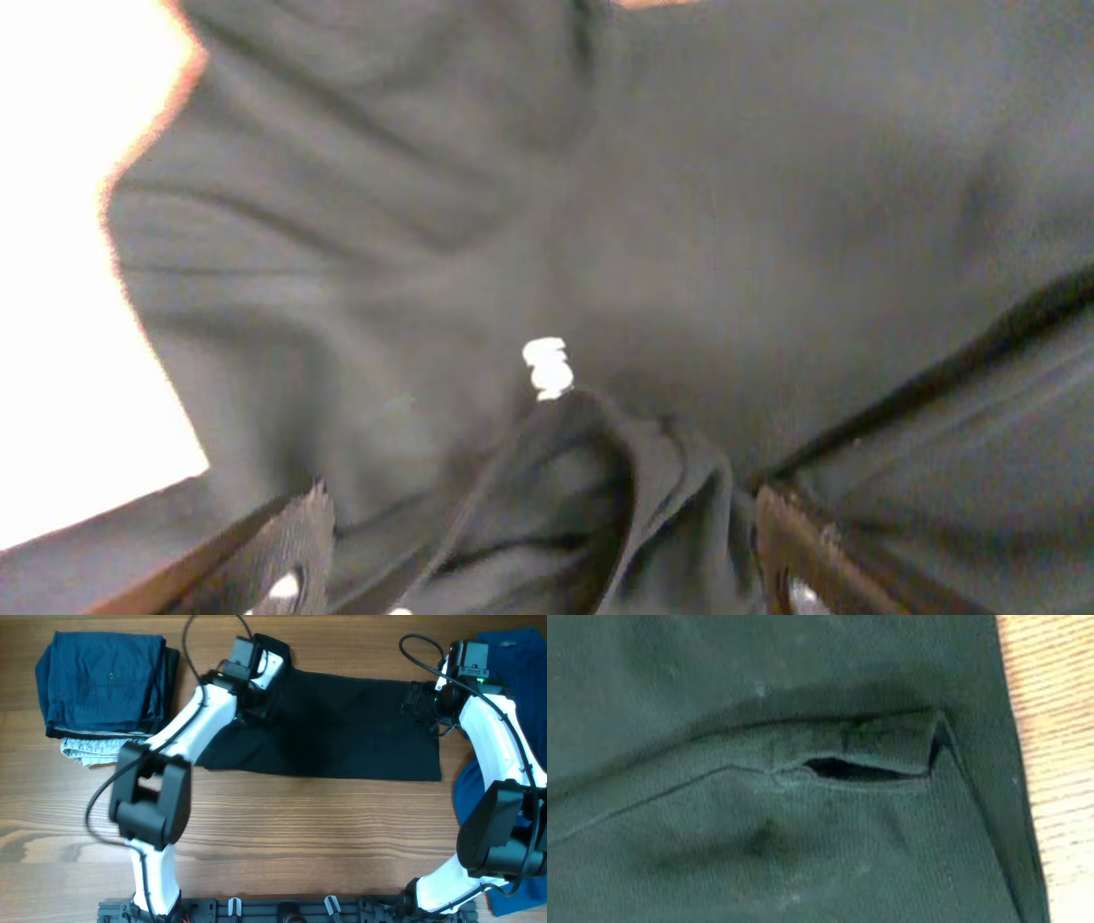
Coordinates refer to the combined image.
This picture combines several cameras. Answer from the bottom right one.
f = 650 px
estimated depth of the side slit at [866, 752]:
188 millimeters
the surface at [695, 778] distance from the side slit at [866, 752]:
54 millimeters
estimated 3D distance, the surface at [1079, 897] to the surface at [959, 745]:
61 millimeters
the surface at [774, 901] depth (from camera):
207 millimeters
distance from camera to the surface at [959, 745]:
198 millimeters
depth at the surface at [1079, 897]:
207 millimeters
